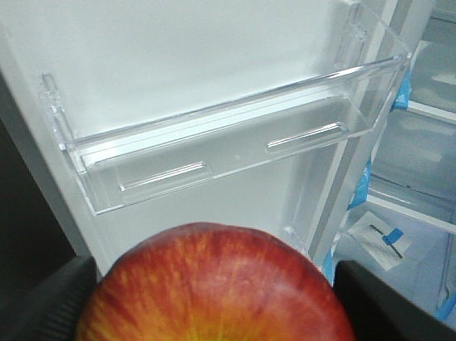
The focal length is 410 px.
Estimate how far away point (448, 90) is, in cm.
100.5
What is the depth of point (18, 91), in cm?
27.6
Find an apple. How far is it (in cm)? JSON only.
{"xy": [212, 310], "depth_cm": 9.0}
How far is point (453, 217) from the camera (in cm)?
117.9
